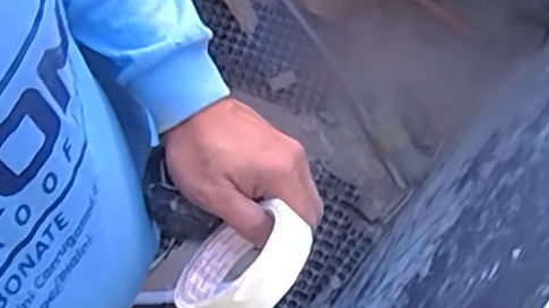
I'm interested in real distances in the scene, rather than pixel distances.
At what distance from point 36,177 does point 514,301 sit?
1.420 ft

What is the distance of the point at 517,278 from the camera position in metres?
0.632

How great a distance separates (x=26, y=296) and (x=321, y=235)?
3.722ft

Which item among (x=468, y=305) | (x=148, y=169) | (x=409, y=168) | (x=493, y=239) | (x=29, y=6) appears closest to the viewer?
(x=29, y=6)

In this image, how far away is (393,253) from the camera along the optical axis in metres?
1.265

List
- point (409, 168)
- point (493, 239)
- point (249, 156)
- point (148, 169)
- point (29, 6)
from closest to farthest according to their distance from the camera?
point (29, 6) → point (249, 156) → point (148, 169) → point (493, 239) → point (409, 168)

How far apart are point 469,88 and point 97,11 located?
3.772ft

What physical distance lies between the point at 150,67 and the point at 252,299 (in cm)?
16.0

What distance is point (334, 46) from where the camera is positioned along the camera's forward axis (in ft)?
5.085

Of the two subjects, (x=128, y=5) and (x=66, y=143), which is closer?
(x=66, y=143)

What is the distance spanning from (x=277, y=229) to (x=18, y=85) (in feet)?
0.641

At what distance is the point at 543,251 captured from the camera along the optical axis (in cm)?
62.1

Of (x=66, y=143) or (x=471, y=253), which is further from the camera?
(x=471, y=253)

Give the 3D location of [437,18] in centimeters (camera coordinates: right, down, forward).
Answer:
(34.6, -28.8, 153.5)

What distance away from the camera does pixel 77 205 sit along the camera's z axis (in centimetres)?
34.5

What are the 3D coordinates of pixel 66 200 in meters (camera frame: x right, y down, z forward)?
(-0.099, 0.022, 0.334)

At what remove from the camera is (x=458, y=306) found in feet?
2.371

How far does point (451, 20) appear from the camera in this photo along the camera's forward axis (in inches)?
60.44

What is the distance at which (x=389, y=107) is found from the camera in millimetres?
1519

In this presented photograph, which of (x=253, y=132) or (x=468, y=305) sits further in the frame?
(x=468, y=305)

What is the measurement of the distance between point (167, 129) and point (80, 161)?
12.8 cm

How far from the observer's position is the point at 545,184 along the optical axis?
29.57 inches

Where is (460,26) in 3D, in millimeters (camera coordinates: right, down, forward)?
(392, -270, 1532)
